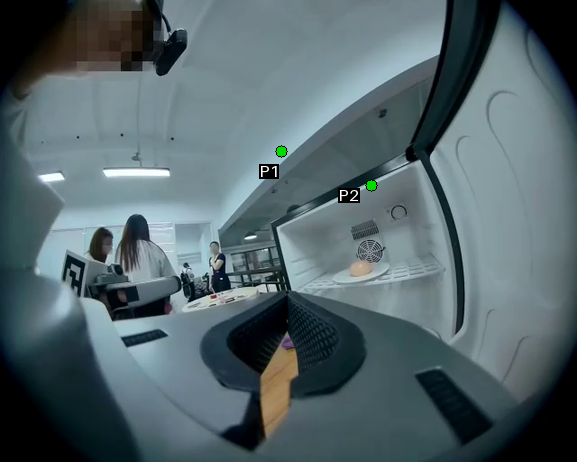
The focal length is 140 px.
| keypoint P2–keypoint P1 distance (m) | 1.583 |
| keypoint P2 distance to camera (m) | 0.222 |
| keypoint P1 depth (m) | 1.536 |
